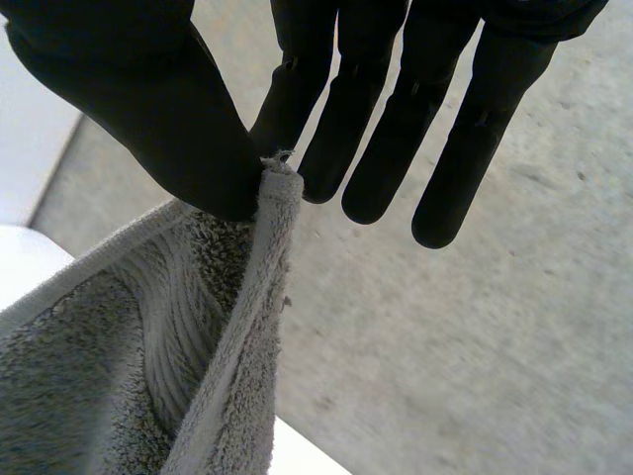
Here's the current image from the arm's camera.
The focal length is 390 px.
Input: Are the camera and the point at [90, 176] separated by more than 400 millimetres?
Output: Yep.
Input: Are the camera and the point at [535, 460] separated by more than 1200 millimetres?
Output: Nope.
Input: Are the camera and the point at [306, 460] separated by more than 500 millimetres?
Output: Yep.
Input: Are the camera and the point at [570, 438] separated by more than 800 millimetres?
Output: Nope.
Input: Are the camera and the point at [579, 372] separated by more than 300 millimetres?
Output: Yep.
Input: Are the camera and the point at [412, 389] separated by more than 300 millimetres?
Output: Yep.
